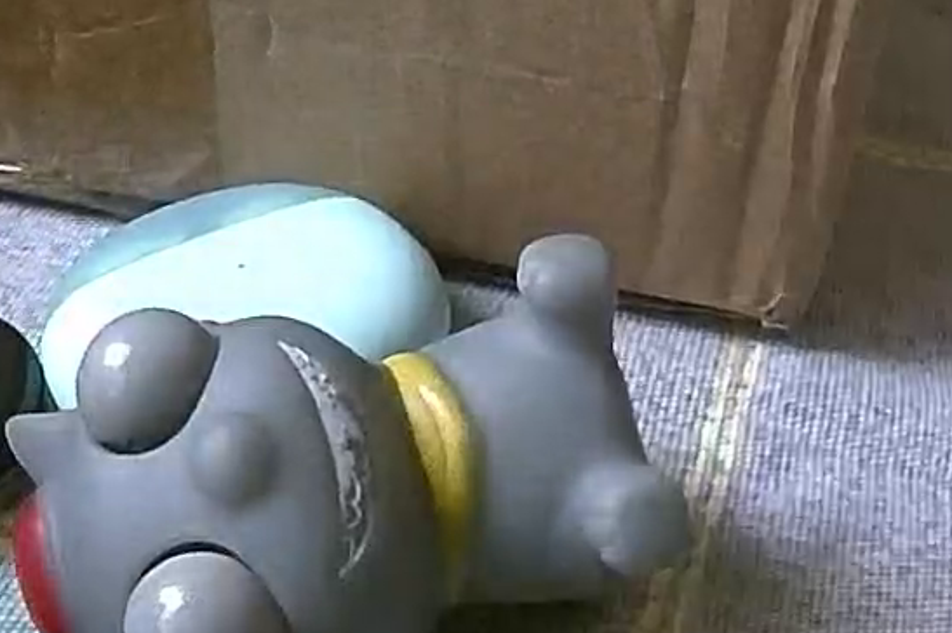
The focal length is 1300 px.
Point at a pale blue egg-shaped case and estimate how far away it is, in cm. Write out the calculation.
Location: (268, 268)
Opposite edges: (50, 312), (429, 254)
Span in pixels = √((429 - 50)² + (312 - 254)²) = 383 px
Real span ≈ 5.5 cm
Distance = focal length · real span / span in pixels = 1300 · 5.5 / 383 = 18.7 cm
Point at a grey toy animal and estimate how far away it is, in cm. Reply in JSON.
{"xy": [303, 529], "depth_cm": 12.8}
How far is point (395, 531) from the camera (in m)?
0.133
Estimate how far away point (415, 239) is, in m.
0.194
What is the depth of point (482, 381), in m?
0.142
